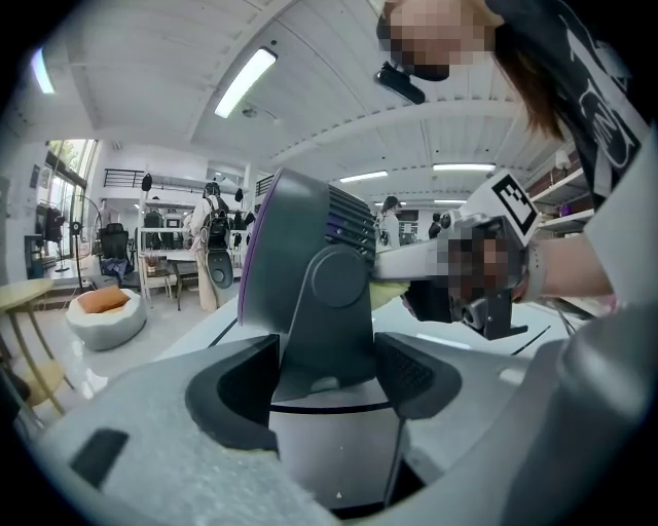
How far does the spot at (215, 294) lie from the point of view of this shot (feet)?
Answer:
5.6 ft
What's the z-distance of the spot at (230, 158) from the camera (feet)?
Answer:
8.8 ft
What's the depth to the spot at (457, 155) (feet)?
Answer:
7.8 ft
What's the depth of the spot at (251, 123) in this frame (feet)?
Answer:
6.6 ft
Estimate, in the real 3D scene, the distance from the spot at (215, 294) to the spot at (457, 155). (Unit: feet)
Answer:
16.5 ft
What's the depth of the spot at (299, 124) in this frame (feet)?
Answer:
7.1 ft
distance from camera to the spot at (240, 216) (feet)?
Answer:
8.5 ft
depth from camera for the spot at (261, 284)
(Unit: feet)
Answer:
0.3 ft
